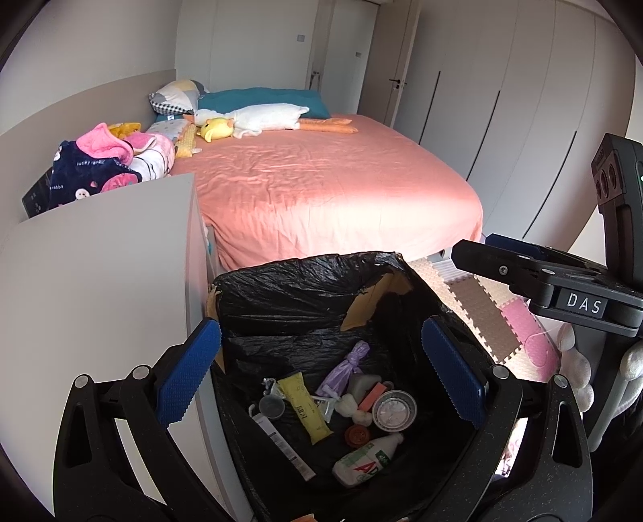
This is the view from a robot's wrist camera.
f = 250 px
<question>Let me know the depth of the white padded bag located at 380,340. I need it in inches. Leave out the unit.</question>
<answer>Not visible</answer>
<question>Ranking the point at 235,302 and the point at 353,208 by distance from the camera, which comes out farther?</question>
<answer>point at 353,208</answer>
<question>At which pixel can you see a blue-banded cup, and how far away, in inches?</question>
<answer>No blue-banded cup visible</answer>
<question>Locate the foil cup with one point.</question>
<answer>394,411</answer>
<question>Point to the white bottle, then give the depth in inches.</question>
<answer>368,458, 12.0 inches</answer>
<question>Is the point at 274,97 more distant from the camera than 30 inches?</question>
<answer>Yes</answer>
